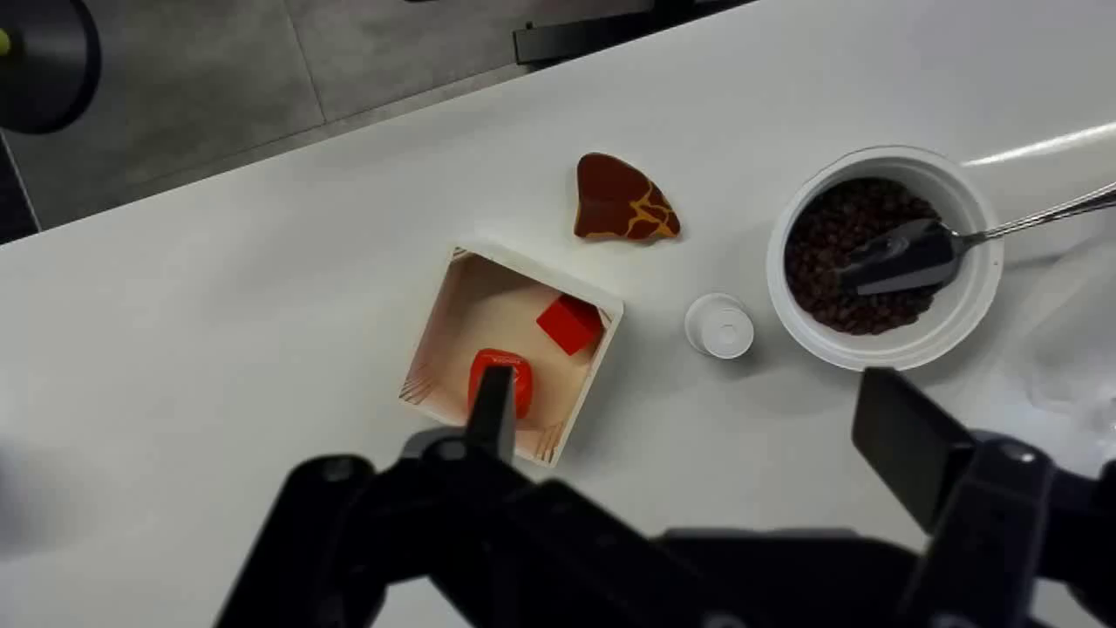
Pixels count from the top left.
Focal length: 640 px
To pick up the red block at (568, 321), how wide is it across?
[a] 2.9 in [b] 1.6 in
b
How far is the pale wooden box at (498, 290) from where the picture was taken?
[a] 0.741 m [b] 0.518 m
b
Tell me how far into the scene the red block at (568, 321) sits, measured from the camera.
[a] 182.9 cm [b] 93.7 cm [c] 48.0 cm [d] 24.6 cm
c
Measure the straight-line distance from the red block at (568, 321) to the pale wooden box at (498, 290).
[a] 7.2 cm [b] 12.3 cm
a
